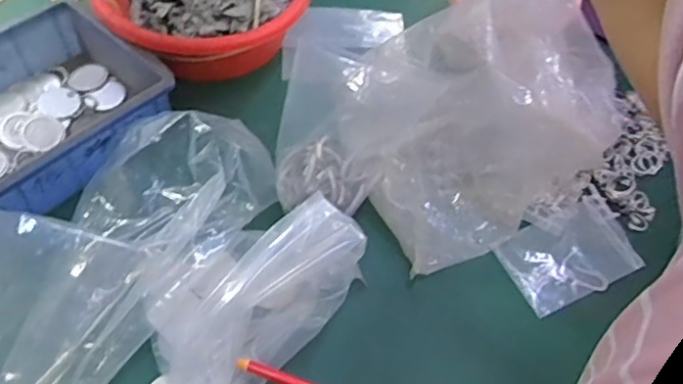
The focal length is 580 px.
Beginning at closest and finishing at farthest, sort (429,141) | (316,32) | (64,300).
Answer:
(64,300)
(429,141)
(316,32)

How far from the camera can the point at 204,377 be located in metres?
0.412

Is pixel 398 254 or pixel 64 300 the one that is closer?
pixel 64 300

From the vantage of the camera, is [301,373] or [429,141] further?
[429,141]

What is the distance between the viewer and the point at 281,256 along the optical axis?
1.334ft

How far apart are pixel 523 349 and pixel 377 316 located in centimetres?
13.0

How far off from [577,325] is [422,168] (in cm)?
19.8

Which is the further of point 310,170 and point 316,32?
point 316,32

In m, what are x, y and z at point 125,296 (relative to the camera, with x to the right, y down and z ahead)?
(-0.170, 0.082, 0.458)

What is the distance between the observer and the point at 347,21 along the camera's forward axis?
0.695 m

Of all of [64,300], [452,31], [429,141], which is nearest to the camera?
[64,300]

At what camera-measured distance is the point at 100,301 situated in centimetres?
44.8

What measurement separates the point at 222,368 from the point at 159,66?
11.78 inches

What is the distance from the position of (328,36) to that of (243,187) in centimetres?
29.2

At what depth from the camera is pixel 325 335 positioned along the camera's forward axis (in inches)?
18.85

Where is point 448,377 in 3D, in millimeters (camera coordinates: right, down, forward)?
(90, 156, 487)

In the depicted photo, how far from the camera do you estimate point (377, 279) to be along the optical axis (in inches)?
19.95

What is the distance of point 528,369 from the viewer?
19.41 inches

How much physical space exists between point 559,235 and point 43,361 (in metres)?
0.451

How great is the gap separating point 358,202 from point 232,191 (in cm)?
12.0

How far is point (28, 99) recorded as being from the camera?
0.597 meters

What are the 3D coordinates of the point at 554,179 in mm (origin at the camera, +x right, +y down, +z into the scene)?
(209, -12, 571)

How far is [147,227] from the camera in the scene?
0.478m
